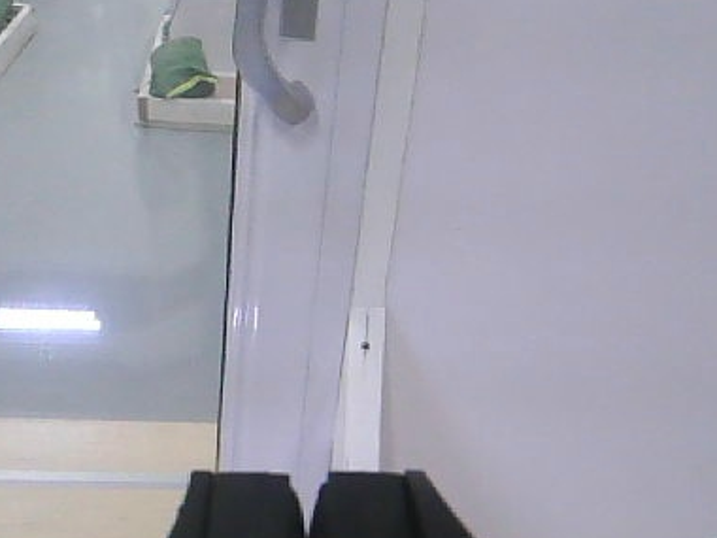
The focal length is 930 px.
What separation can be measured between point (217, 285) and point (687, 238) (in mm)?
428

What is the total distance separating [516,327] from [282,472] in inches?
10.15

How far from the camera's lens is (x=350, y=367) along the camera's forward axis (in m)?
0.85

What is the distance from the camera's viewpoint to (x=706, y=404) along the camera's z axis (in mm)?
954

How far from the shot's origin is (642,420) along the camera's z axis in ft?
3.12

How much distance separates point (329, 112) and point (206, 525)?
680 millimetres

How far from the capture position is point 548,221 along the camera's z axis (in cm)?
83.7

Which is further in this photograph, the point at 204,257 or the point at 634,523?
the point at 634,523

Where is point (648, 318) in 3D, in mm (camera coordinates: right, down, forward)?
(273, 47, 897)

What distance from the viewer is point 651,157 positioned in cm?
82.3

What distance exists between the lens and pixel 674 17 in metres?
0.77

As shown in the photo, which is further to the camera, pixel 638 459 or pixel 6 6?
pixel 638 459

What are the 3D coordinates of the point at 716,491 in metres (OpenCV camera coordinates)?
(0.377, 0.236, 1.007)

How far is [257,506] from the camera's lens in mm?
102

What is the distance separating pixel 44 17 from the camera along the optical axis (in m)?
0.71

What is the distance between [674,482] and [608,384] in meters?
0.15

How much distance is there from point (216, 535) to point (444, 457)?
2.819ft

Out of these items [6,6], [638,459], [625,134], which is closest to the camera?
[6,6]

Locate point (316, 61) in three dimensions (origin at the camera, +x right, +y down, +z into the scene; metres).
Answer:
(-0.033, -0.164, 0.740)

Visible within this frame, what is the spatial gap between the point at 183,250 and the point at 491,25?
0.32 m

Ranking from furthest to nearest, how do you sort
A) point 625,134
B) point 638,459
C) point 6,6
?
point 638,459
point 625,134
point 6,6

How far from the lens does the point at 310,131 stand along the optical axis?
765 mm

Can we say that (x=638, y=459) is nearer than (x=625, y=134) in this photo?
No
